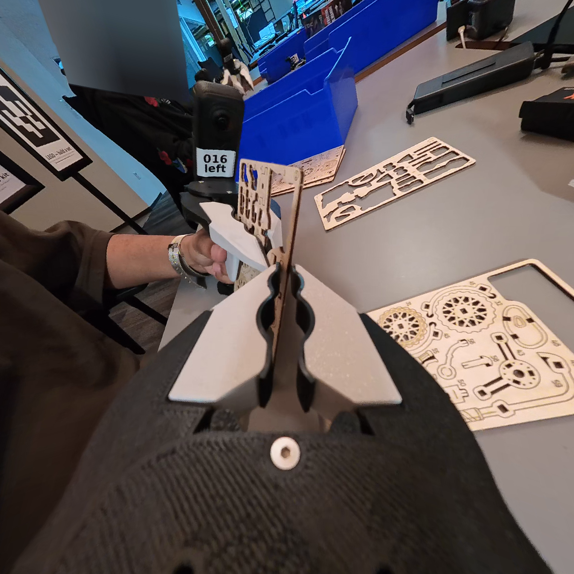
Input: Depth of the point at 494,182 from the viewer?
Output: Roughly 22.3cm.
Input: Does the point at 249,101 sit beyond the 26cm mark from the camera?
Output: Yes.
Input: how far apart the point at 87,313 and the point at 129,170
Output: Roughly 424.7cm.
